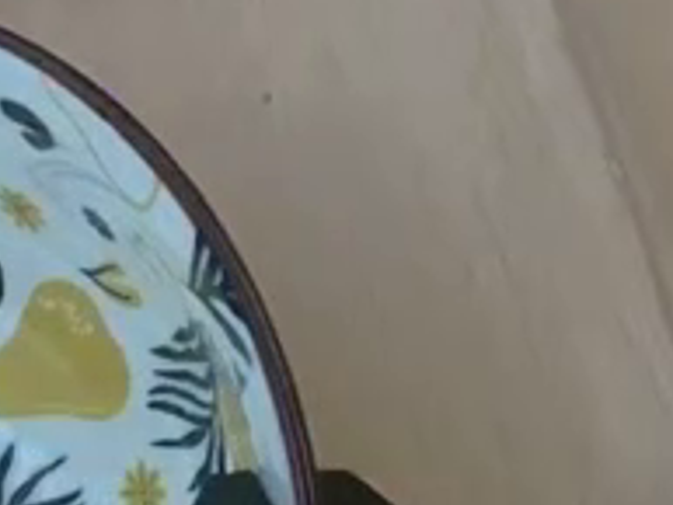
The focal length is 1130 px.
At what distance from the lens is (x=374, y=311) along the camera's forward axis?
0.16 meters

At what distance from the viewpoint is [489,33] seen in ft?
0.52

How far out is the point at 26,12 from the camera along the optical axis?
193mm

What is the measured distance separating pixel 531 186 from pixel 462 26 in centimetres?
2.5

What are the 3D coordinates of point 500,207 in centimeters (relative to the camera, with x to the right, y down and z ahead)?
(2.1, -0.6, 15.4)

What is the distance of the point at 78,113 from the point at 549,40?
0.07 meters

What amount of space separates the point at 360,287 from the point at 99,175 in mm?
56

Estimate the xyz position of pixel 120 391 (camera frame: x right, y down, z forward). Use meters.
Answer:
(-0.024, 0.015, 0.123)

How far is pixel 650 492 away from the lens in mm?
280

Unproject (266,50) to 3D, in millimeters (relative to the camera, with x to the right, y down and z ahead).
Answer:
(-11, -30, 172)

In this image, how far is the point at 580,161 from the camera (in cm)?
15.1

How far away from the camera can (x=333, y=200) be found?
16.3 cm

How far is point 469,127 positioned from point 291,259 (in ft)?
0.10

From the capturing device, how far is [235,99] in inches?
6.80

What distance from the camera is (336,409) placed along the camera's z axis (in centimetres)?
15.7

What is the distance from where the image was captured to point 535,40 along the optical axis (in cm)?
15.6
